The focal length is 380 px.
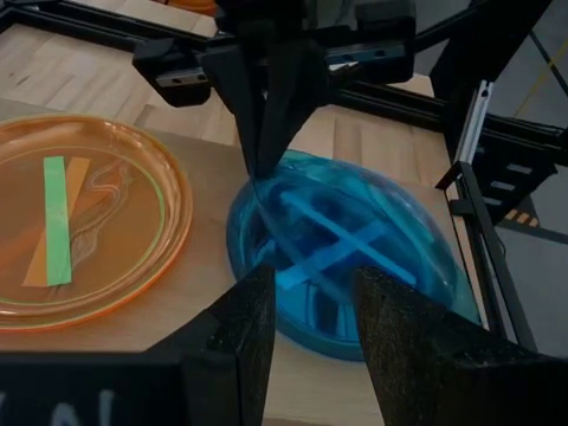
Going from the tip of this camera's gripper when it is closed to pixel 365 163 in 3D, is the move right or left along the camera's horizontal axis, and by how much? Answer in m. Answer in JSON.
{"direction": "right", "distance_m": 0.108}

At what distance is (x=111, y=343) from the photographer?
0.198 metres

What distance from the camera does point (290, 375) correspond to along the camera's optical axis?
207mm

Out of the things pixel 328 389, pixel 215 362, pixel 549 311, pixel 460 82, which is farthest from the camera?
pixel 549 311

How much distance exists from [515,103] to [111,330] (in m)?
3.006

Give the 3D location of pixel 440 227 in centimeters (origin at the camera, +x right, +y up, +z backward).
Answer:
(12.2, -1.2, -29.8)

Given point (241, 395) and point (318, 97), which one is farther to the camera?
point (318, 97)

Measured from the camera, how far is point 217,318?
71 mm

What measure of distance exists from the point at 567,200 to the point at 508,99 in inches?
33.62

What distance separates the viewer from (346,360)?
0.699ft

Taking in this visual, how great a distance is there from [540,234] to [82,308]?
7.121 feet

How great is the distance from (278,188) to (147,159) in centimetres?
9.4

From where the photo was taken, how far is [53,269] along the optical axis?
213mm

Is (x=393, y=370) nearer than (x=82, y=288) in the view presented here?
Yes

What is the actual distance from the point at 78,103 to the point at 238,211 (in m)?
0.388

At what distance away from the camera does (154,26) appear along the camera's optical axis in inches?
25.42

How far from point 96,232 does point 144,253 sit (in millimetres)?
34

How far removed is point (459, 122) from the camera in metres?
0.621

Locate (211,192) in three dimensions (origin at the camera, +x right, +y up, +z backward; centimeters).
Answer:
(-5.2, 1.5, -27.5)

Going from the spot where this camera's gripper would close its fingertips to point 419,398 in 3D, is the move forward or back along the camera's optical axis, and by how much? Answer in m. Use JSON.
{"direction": "back", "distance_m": 0.042}

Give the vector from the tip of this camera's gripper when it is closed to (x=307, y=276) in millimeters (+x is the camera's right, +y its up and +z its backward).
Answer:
(3, -18, -121)

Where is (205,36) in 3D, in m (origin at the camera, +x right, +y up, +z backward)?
(-0.137, 0.308, -0.669)

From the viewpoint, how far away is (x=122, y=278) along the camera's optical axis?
0.217m

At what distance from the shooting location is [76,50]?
23.30 inches

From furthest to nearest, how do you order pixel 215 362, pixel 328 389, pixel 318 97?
pixel 318 97
pixel 328 389
pixel 215 362

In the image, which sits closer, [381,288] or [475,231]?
[381,288]

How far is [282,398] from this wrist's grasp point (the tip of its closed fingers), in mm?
119
